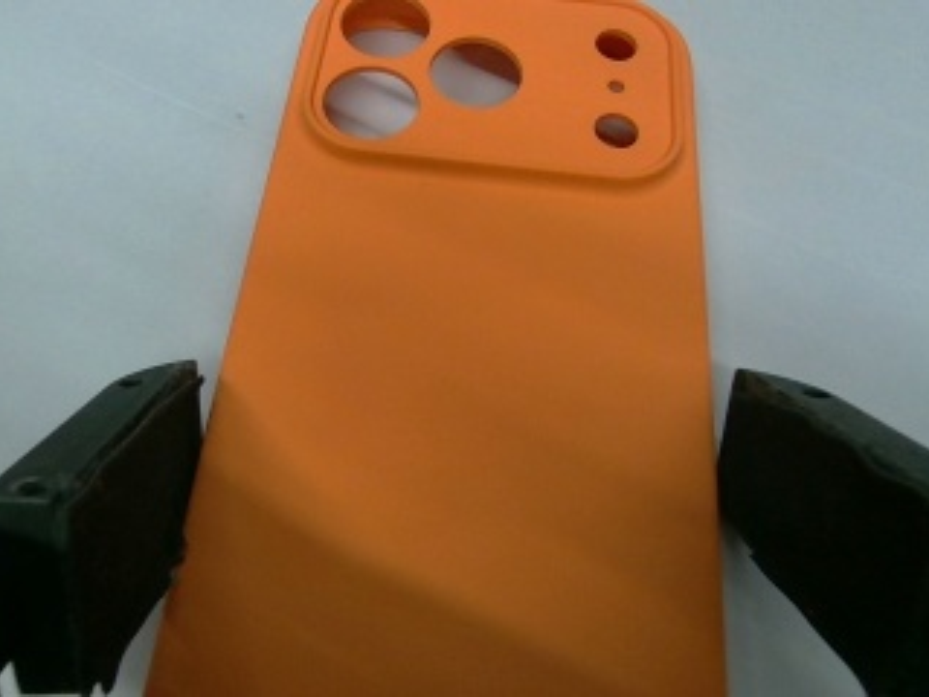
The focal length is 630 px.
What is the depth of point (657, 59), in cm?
11.0
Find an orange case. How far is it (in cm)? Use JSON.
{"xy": [454, 515], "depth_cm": 8.0}
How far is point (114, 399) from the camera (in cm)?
7.5
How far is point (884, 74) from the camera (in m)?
0.129
